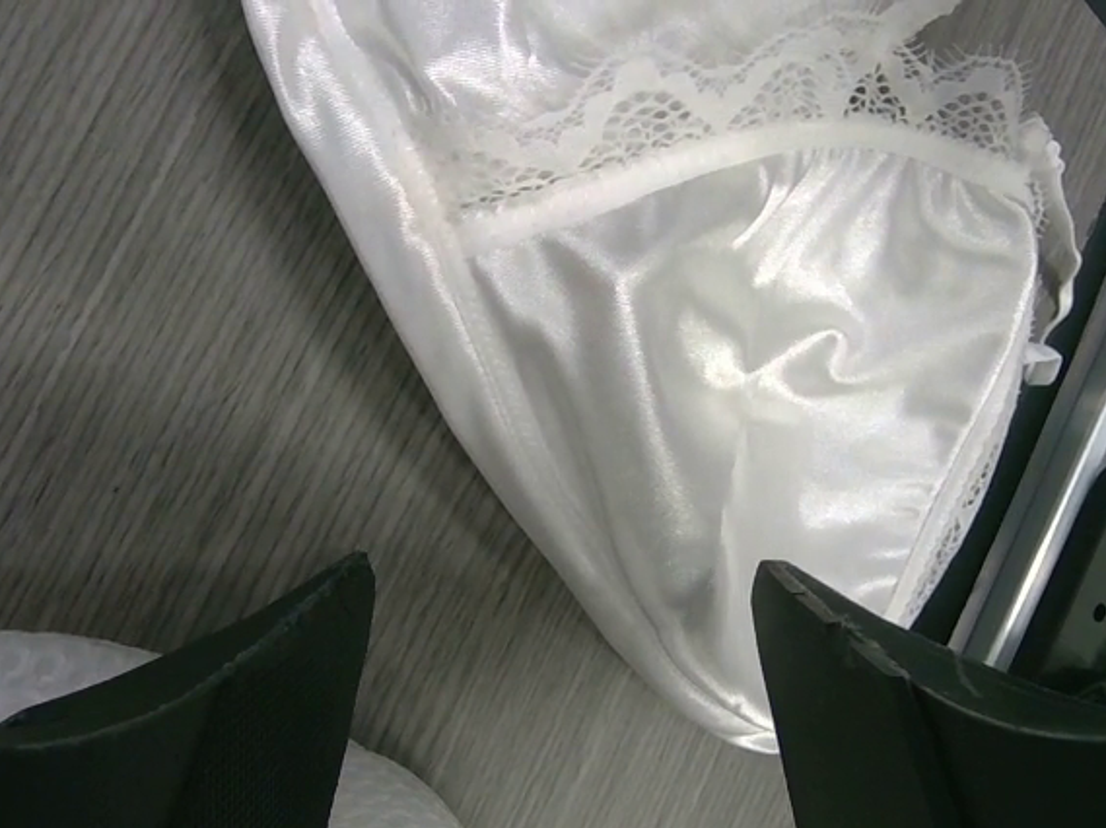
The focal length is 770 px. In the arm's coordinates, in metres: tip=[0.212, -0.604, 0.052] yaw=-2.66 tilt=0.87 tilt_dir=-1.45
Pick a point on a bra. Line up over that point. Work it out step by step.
Bra: at (741, 370)
Where the gripper would land: (552, 555)
Gap right in the image ≈ 0.037 m
Gap up in the image ≈ 0.038 m
Image right, in the arm's axes = (cos(yaw), sin(yaw)) = (cos(-2.66), sin(-2.66)) = (-0.886, -0.463)
Image up, in the arm's axes = (-sin(yaw), cos(yaw)) = (0.463, -0.886)
Move = gap right × image right + gap up × image up = 0.037 × (-0.886, -0.463) + 0.038 × (0.463, -0.886) = (-0.015, -0.051) m
Goal = tip + move = (0.212, -0.604) + (-0.015, -0.051) = (0.197, -0.655) m
Length of the move = √((-0.015)² + (-0.051)²) = 0.053 m
Lined up before the move (within 0.02 m)? 0.053 ≥ 0.02, so no
